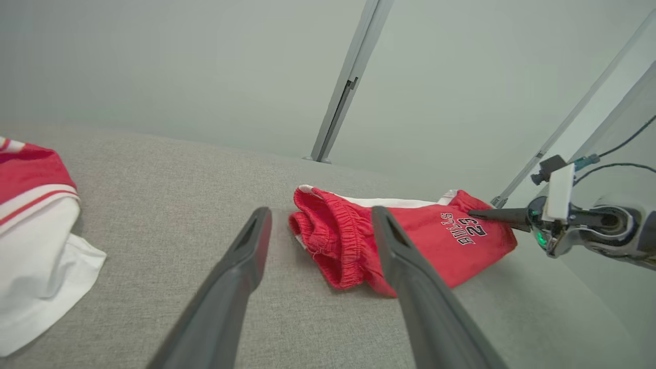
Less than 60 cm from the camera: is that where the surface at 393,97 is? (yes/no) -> No.
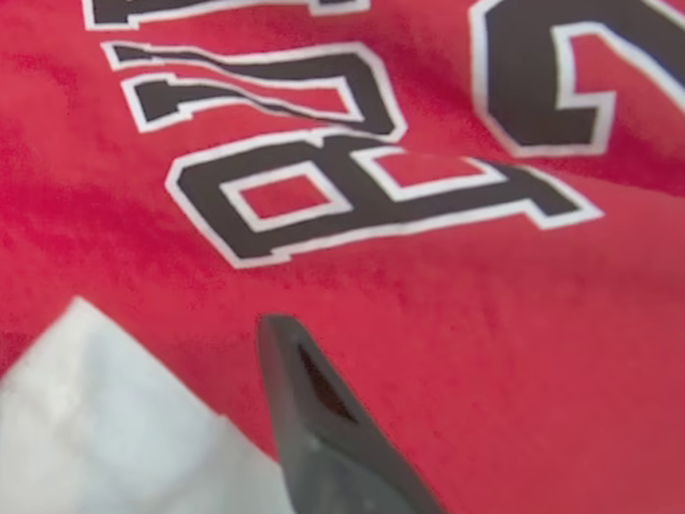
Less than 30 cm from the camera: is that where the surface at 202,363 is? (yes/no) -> Yes.
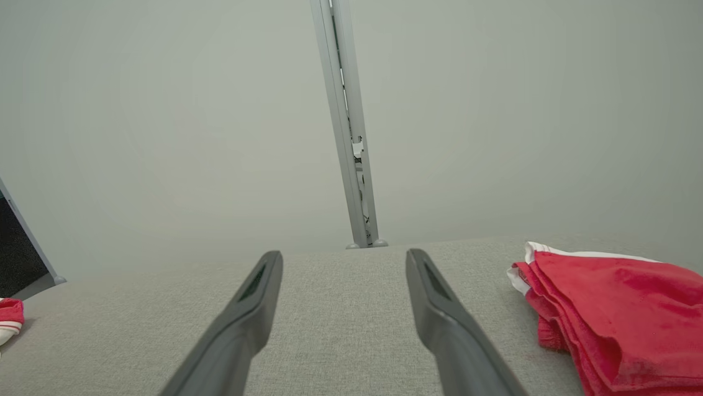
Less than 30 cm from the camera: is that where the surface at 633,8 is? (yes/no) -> No.
